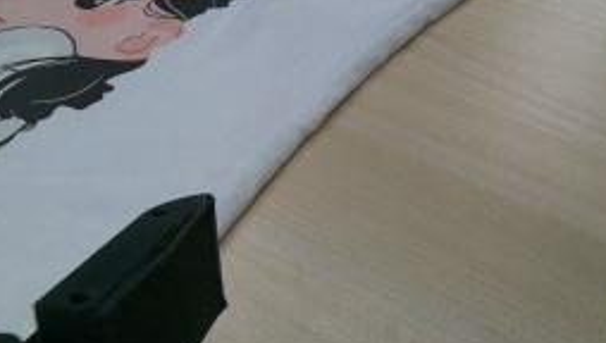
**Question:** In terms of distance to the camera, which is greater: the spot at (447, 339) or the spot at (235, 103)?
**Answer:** the spot at (235, 103)

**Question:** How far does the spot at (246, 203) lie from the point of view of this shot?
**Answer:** 155 mm

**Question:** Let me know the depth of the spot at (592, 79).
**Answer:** 177 mm

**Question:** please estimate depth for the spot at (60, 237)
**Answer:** 152 mm

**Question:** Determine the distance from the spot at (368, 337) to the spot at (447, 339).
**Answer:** 19 mm

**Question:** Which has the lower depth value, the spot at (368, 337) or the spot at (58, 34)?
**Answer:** the spot at (368, 337)

